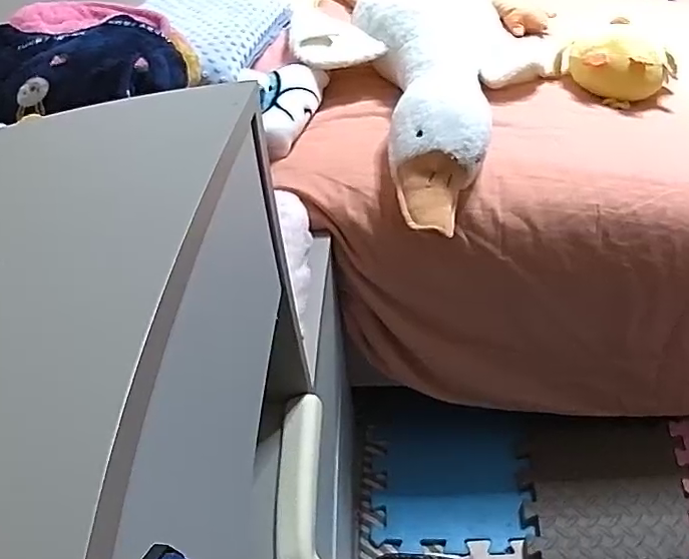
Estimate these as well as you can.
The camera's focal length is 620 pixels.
Estimate the distance from the camera to the big white goose plush seen at x=434, y=67. Give it in centimeters. Digits only. 89.9
What's the depth of the yellow chick plush seen at x=620, y=67 in this frame in centimeters? Digits only. 97.1
is the camera less than 44 cm away from the surface at x=614, y=394 No
Say how far the surface at x=483, y=130 is from the surface at x=445, y=78. Give it in centimeters. Digits only. 12.4
